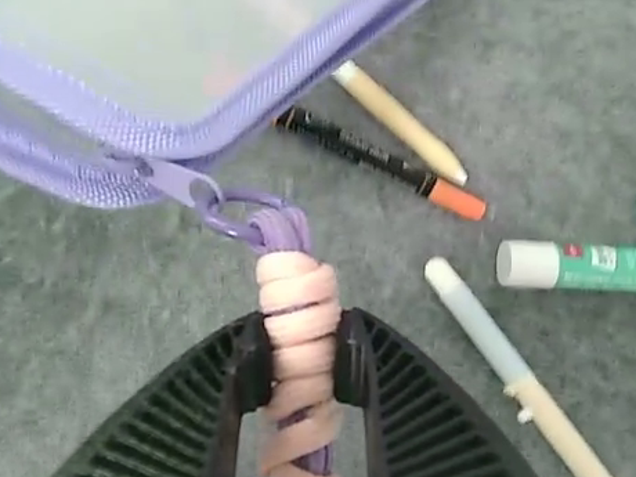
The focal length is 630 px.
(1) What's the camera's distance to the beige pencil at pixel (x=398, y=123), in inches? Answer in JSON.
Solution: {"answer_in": 10.8}
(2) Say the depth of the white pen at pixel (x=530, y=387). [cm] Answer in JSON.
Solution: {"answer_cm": 26.0}
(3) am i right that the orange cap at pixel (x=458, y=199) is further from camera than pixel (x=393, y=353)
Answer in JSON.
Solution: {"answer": true}
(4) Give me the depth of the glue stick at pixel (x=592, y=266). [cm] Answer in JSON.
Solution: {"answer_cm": 25.9}
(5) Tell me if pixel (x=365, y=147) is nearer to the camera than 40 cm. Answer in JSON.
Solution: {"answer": true}
